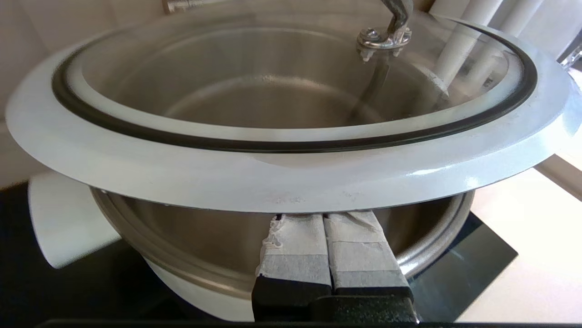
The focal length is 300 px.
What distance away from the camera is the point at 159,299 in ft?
0.854

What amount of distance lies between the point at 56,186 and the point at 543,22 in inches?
25.78

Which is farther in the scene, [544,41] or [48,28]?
[544,41]

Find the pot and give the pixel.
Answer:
(149,246)

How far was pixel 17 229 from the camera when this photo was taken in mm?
294

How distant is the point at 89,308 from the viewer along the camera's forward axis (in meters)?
0.255

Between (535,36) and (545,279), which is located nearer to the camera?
(545,279)

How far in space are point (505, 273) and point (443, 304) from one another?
0.098 meters

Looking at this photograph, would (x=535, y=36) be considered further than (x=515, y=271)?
Yes

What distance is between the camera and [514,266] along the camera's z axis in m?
0.334

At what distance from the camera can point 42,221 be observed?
20.4 centimetres

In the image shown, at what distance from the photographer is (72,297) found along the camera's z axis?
0.259 meters

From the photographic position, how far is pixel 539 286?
324 millimetres

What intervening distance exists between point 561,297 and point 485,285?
0.093 meters

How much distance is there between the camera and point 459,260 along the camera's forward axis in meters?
0.321

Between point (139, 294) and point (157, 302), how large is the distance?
0.062 ft

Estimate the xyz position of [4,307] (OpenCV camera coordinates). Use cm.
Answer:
(-24.6, 11.9, 24.9)

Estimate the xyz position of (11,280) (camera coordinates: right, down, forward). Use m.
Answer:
(-0.254, 0.102, 0.264)
